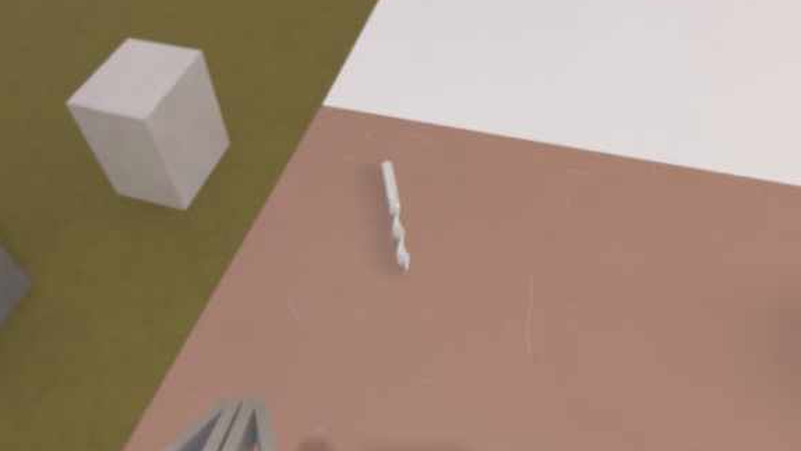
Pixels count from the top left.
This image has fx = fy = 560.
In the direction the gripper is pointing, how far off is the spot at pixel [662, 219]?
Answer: 0.17m
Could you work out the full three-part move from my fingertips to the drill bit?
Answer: right: 0.05m; up: 0.02m; forward: 0.18m
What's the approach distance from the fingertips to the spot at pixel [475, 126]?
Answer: 0.23m
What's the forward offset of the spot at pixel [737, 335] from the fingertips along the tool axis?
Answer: 0.12m
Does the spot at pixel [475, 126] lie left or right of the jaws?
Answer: right
